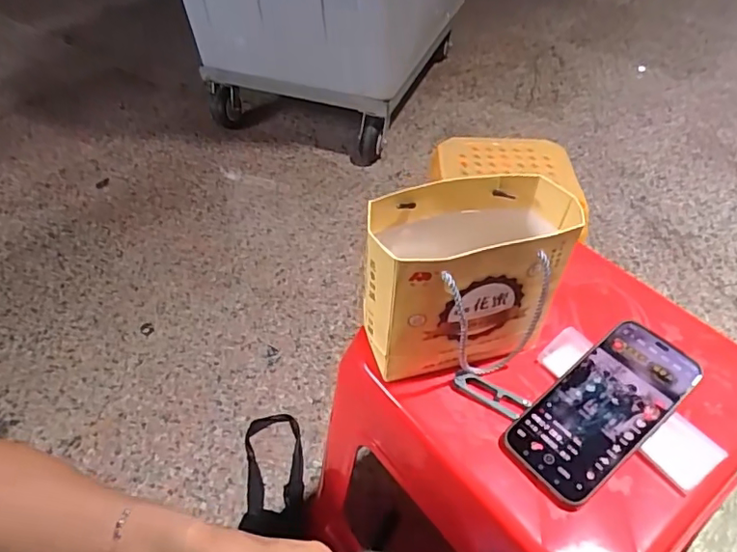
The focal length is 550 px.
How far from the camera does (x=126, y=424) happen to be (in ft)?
3.16

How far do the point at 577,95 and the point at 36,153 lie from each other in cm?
157.8

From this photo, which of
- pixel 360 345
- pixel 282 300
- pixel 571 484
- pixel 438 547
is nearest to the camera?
pixel 571 484

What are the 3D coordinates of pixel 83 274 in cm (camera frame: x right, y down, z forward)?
(-61.8, -0.3, 118.9)

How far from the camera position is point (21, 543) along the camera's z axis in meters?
0.34

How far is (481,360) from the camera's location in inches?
19.52

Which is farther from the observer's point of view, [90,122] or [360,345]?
[90,122]

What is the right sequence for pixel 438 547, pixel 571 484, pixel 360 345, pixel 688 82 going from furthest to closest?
pixel 688 82 > pixel 438 547 > pixel 360 345 > pixel 571 484

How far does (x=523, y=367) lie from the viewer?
49.9 cm

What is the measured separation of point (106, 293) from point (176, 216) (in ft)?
0.87

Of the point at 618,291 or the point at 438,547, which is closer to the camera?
the point at 618,291

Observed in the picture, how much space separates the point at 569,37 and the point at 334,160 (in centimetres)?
117.7

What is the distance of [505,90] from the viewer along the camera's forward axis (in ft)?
5.68

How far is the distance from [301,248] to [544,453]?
3.024 feet

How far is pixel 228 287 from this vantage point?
1.19m

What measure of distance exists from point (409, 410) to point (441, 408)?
0.03 meters

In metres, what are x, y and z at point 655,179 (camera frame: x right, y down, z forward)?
(0.755, -0.253, 1.442)

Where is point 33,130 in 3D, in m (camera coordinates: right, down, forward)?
(-0.909, -0.394, 1.487)

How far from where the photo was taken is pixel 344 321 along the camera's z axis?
114.9 cm

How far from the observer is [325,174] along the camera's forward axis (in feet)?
4.80

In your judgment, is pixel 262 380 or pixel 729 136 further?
pixel 729 136

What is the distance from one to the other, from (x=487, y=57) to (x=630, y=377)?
1.73 metres

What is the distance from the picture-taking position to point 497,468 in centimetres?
43.4
